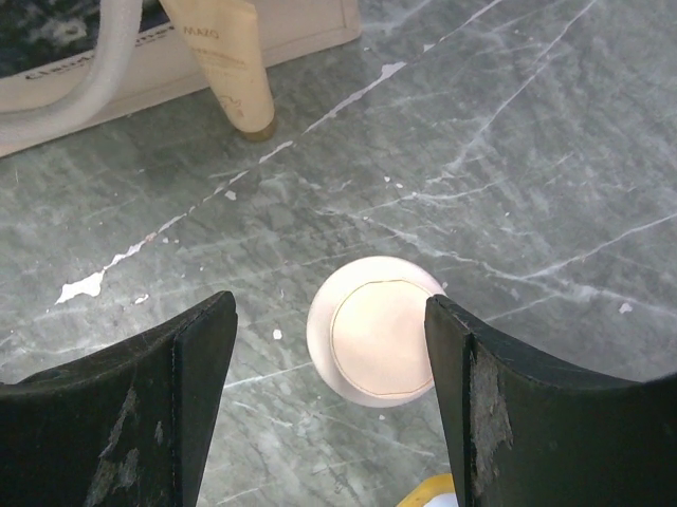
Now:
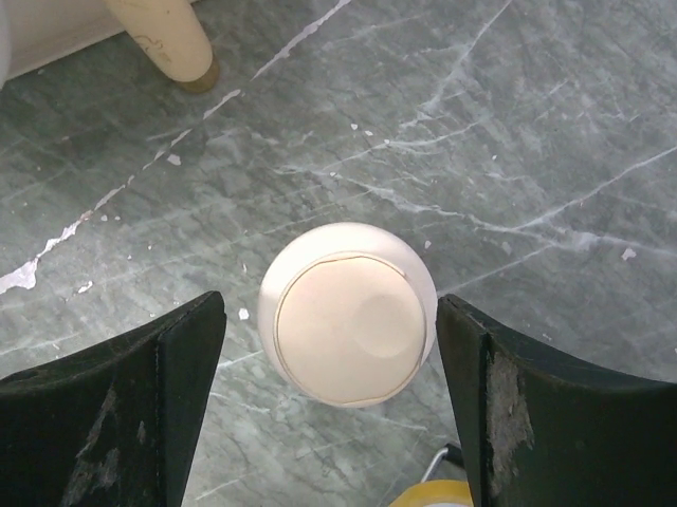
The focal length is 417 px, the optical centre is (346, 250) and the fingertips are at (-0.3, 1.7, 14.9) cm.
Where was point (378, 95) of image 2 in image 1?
[409, 154]
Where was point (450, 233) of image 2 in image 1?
[465, 277]
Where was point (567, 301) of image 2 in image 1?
[568, 347]
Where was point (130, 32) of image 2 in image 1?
[216, 91]
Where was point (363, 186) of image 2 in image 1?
[391, 230]
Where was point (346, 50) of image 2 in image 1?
[384, 115]
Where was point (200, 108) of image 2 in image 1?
[257, 154]
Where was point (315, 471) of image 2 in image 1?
[329, 487]
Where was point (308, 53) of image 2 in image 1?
[352, 115]
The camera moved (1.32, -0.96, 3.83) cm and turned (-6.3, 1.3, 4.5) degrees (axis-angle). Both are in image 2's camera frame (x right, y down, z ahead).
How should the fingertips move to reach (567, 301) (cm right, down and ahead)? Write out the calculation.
Same point in image 1: (568, 347)
Lens distortion: small
With the camera's turn undone = (568, 347) rotated by (6.3, -1.3, -4.5) degrees = (557, 282)
Parallax in y = 282 − 301 = -19 px
Pixels from centre = 282 − 250 = 32 px
Depth = (focal length × move down − pixels from centre × move ahead) / parallax = (417 × (-0.96) − 32 × 3.83) / (-19) = (-400.32 − 122.56) / (-19) = -522.88 / (-19) = 27.5 cm
Right of the camera = (x − centre x) × depth / focal length = (567 − 346) × 27.5 / 417 = 14.6 cm
Down from the camera = (y − centre y) × depth / focal length = (301 − 250) × 27.5 / 417 = 3.4 cm
Offset = (right, down, depth) − fingertips = (14.6, 3.4, 27.5) − (-0.3, 1.7, 14.9) = (14.9, 1.7, 12.6) cm
Is that point where the fingertips would close? no
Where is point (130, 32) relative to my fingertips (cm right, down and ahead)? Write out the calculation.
Same point in image 1: (216, 91)
Lens distortion: small
With the camera's turn undone = (216, 91) rotated by (6.3, -1.3, -4.5) degrees = (184, 46)
Parallax in x = 184 − 130 = 54 px
Pixels from centre = 184 − 346 = -162 px
Depth = (focal length × move right − pixels from centre × move ahead) / parallax = (417 × 1.32 − (-162) × 3.83) / 54 = (550.44 − (-620.46)) / 54 = 1170.9 / 54 = 21.7 cm
Right of the camera ≈ -11.4 cm
Down from the camera ≈ -11.5 cm
Offset = (right, down, depth) − fingertips = (-11.4, -11.5, 21.7) − (-0.3, 1.7, 14.9) = (-11.1, -13.2, 6.8) cm
Is that point where the fingertips would close? no
